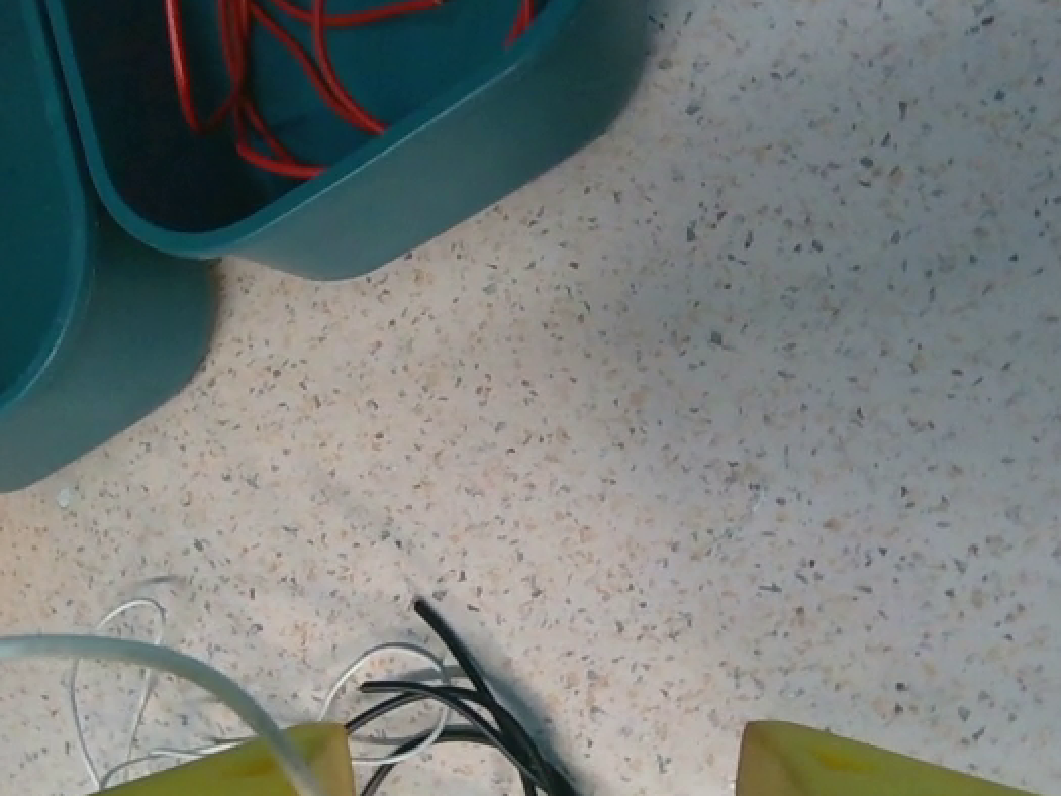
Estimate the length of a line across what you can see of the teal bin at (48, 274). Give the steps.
Real size ≈ 14.3 cm
Edges: (48, 43), (48, 473)
Size in the image = 473 - 43 = 430 px
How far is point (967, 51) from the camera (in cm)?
19.8
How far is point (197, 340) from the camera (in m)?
0.273
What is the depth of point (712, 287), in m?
0.217
